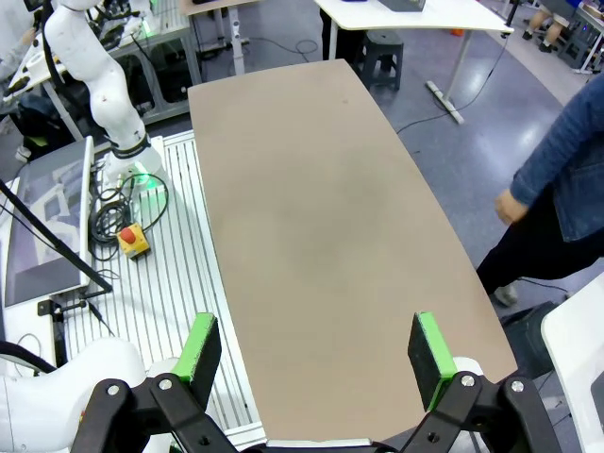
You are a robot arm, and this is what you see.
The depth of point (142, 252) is 952 mm.
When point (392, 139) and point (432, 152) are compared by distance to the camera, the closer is point (392, 139).
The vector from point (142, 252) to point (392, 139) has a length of 829 mm.
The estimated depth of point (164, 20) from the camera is 1662 mm.
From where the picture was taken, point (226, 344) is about 830 mm away.
